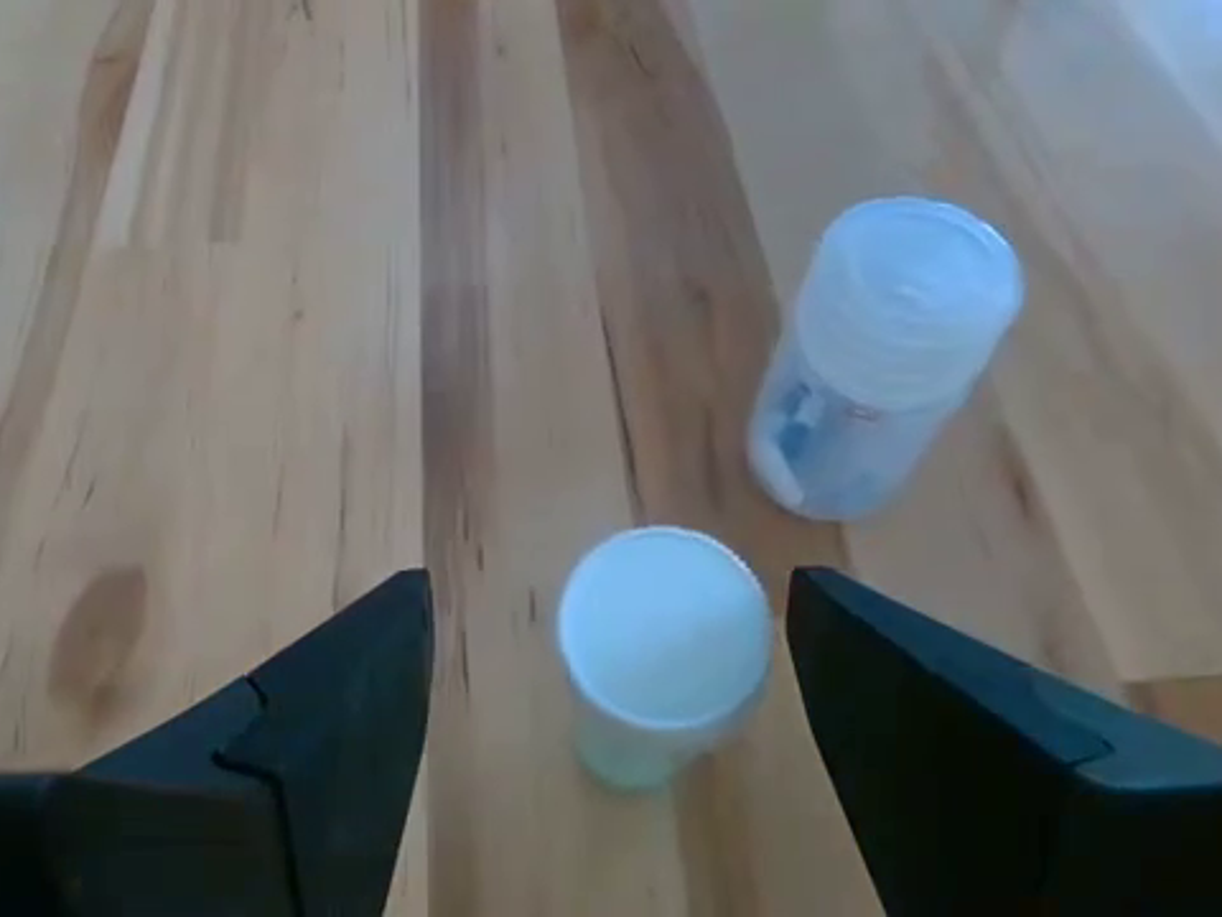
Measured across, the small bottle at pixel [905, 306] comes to 31 mm.
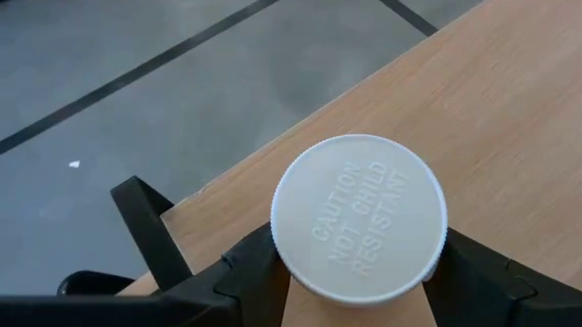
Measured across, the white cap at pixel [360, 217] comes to 45 mm.
